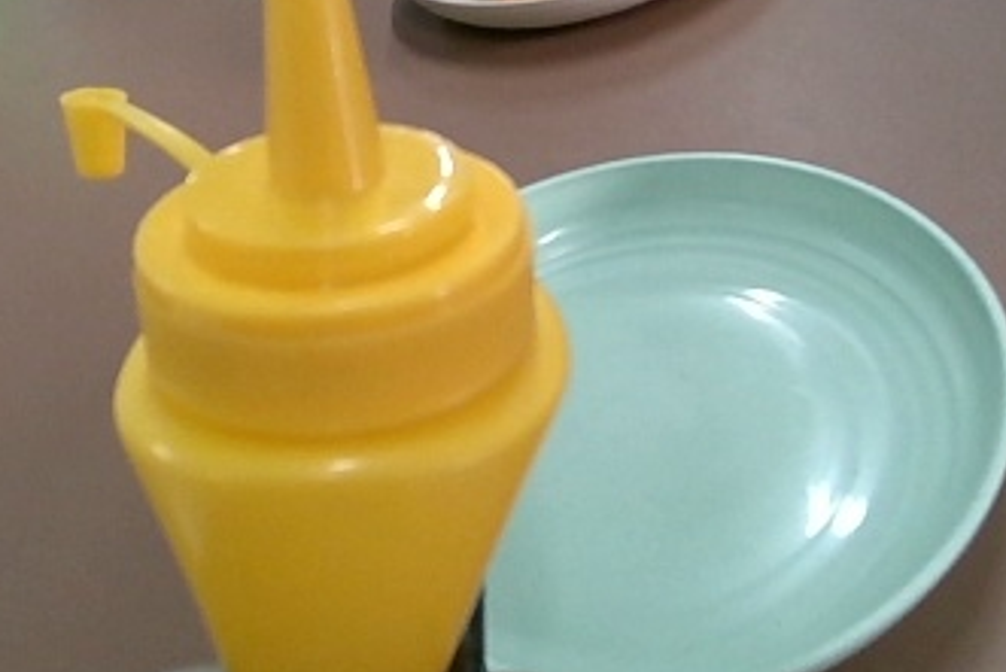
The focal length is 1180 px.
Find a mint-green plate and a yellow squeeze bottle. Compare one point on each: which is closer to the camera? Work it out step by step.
Mint-green plate: pixel (779, 448), depth ≈ 30.9 cm
Yellow squeeze bottle: pixel (338, 381), depth ≈ 10.0 cm
Comparison: 10.0 < 30.9
Answer: yellow squeeze bottle
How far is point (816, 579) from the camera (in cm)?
27.1
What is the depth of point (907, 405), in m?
0.302
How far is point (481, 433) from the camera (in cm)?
10.4
